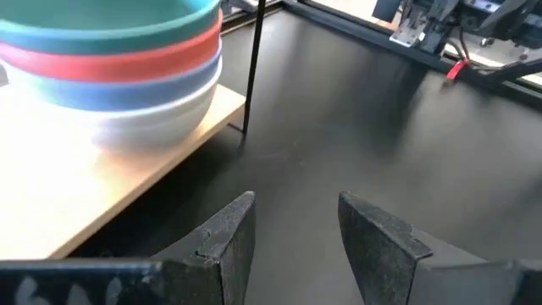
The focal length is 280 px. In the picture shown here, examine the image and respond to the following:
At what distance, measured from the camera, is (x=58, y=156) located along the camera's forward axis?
0.754 ft

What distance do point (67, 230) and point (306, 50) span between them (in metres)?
0.49

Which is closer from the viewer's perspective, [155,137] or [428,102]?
[155,137]

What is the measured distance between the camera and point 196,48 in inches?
6.94

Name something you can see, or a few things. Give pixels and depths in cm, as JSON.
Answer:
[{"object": "thin black post", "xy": [252, 69], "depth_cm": 29.7}, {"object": "shelf", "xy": [85, 195], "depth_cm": 21.2}]

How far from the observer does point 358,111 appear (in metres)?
0.44

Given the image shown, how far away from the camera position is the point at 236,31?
1.835 ft

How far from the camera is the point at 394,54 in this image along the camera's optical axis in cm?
59.9

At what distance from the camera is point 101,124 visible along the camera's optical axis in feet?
0.59

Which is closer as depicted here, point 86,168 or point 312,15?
point 86,168

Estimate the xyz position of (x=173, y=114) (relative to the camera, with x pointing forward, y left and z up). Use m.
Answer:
(0.194, 0.071, 0.029)

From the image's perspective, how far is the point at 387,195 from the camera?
0.33 metres

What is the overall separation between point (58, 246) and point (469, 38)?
77.4 centimetres

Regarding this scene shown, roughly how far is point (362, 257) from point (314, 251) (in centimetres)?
19.4

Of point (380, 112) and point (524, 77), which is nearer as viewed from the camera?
point (380, 112)

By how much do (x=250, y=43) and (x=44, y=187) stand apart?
42.6 cm

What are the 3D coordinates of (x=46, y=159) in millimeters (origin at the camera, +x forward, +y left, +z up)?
(226, 189, -4)

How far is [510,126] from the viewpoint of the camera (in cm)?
47.4
